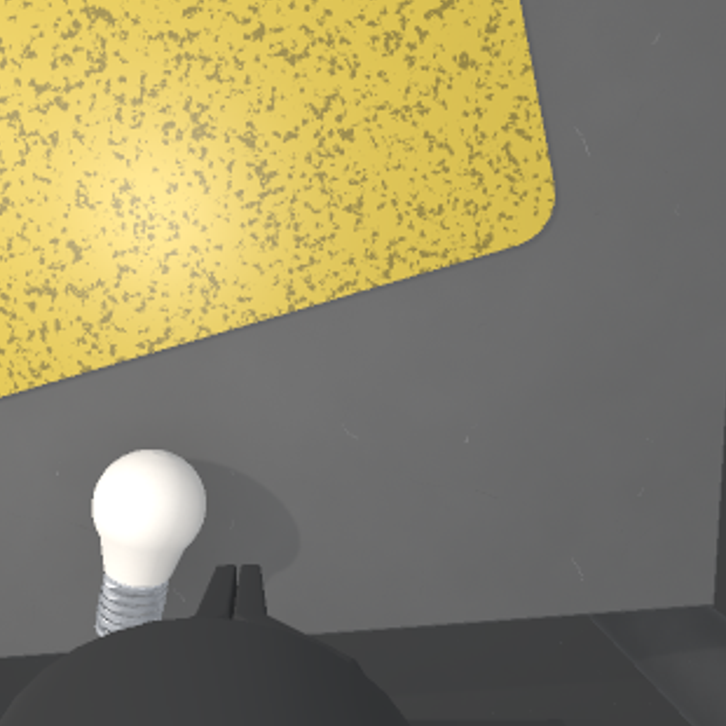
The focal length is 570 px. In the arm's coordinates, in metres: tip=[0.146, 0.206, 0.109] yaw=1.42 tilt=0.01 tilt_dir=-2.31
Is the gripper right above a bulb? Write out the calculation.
Bulb: pixel (144, 532)
Spot straight below the gripper: (260, 458)
Gap right in the picture: about -0.039 m
Gap up in the picture: about -0.015 m
Picture right, in the arm's axes = (cos(yaw), sin(yaw)) = (cos(1.42), sin(1.42)) = (0.150, 0.989)
Picture up, in the arm's axes = (-sin(yaw), cos(yaw)) = (-0.989, 0.150)
Move = gap right * picture right + gap up * picture up = -0.039 * (0.150, 0.989) + (-0.015) * (-0.989, 0.150) = (0.009, -0.041) m
Goal = tip + move = (0.146, 0.206) + (0.009, -0.041) = (0.155, 0.165) m
Distance to move = sqrt(0.009^2 + (-0.041)^2) = 0.042 m
Lined up (within 0.02 m)? 0.042 >= 0.02, so no
